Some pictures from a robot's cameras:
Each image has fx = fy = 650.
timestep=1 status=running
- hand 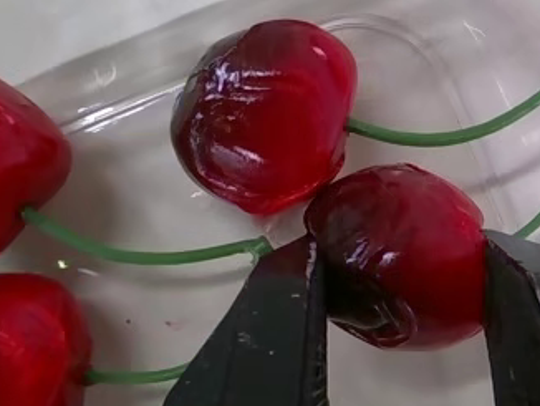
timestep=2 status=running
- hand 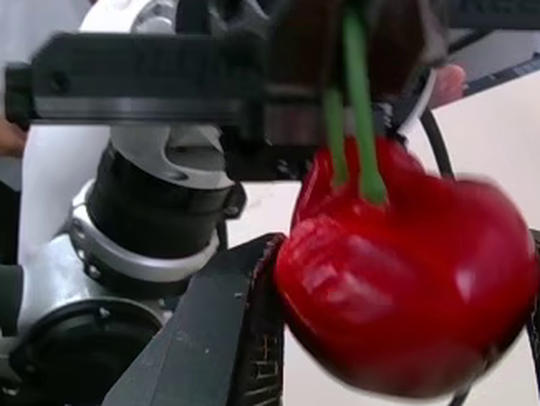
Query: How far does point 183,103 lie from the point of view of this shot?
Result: 0.118 m
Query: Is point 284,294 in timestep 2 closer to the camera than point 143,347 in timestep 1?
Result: yes
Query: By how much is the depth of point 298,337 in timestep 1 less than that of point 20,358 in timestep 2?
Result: 0.222 m
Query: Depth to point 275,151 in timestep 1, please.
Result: 0.097 m
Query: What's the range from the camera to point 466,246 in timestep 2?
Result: 0.075 m
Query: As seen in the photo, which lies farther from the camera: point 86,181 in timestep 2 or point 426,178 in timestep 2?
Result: point 86,181 in timestep 2
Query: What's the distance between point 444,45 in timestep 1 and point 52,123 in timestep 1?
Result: 0.072 m
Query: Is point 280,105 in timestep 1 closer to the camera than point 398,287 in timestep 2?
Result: no
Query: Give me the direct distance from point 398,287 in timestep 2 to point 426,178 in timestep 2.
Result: 0.020 m
